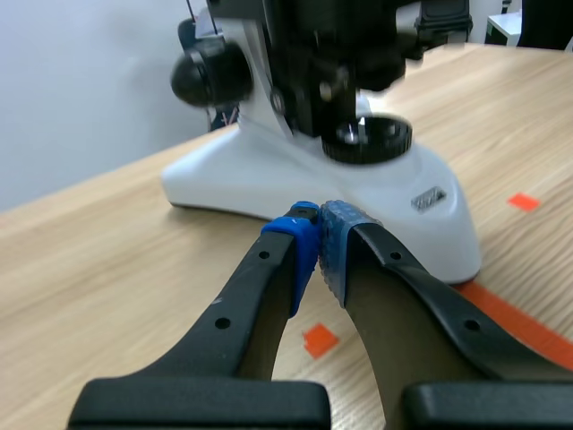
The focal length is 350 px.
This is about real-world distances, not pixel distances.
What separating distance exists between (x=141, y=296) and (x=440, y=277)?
0.224 meters

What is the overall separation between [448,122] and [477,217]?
0.193 meters

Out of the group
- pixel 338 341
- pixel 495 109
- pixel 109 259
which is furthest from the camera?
pixel 495 109

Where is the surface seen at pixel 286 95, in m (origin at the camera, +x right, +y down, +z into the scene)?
(-0.002, -0.092, 0.255)

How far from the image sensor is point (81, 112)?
42.54 inches

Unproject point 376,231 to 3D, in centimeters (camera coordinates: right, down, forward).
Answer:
(2.5, 0.3, 10.3)

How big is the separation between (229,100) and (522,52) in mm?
579

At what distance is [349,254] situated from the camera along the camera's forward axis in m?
0.110

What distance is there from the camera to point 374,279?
9.4 cm

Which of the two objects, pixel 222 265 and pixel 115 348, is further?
pixel 222 265

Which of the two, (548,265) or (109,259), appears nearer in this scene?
(548,265)

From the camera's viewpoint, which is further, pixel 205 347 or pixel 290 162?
pixel 290 162

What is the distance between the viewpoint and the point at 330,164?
0.253 meters

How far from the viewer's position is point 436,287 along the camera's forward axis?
3.03 inches

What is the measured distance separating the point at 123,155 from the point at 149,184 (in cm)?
91.0

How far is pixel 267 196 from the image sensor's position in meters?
0.291

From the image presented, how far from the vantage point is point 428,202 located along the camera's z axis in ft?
0.748

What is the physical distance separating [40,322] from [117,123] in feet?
3.473

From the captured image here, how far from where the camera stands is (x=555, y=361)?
190 millimetres

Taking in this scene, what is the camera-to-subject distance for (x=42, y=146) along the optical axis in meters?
1.036

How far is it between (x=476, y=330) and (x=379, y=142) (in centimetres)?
18.7

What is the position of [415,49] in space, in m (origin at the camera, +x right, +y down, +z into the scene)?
(0.074, -0.100, 0.203)

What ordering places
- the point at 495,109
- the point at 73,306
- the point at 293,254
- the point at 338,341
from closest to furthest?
the point at 293,254, the point at 338,341, the point at 73,306, the point at 495,109
